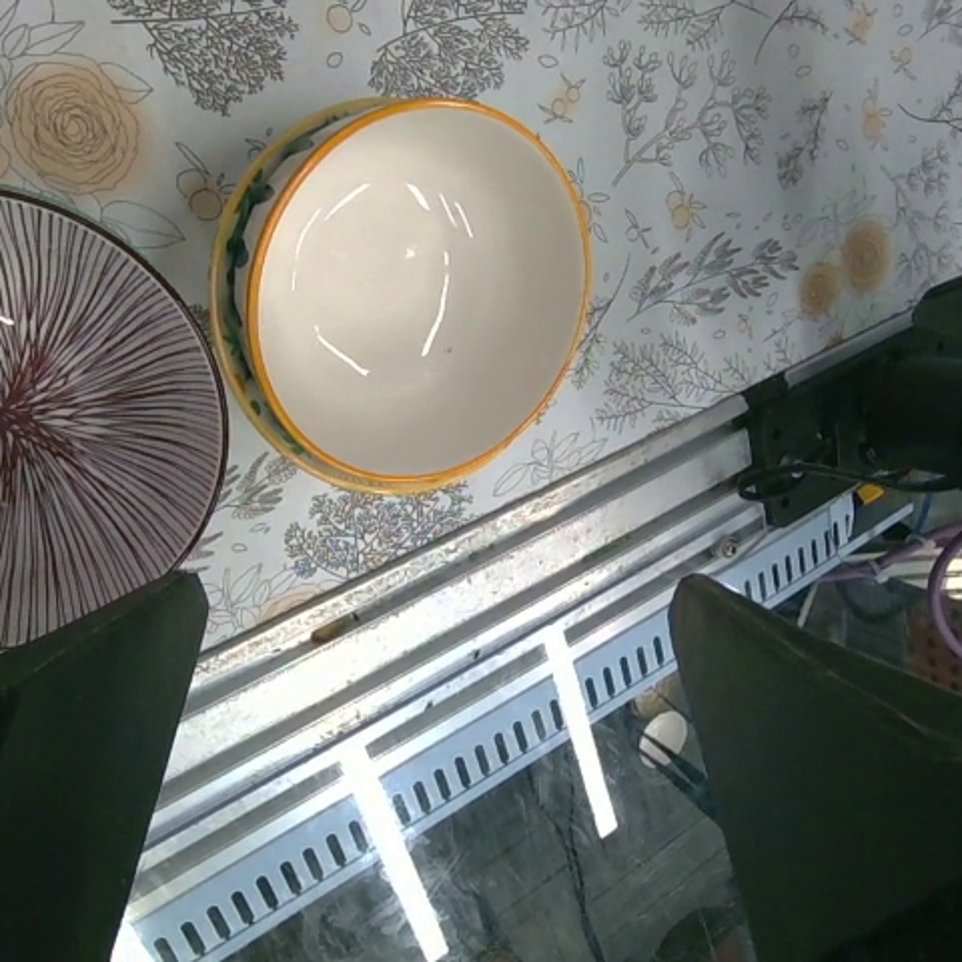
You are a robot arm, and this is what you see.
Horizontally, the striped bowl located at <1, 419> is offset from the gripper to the left.
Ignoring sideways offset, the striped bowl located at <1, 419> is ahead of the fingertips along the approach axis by 0.080 meters.
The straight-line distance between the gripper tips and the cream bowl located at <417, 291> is 0.144 meters.
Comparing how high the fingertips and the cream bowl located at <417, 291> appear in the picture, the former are lower.
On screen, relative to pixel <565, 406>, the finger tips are lower.
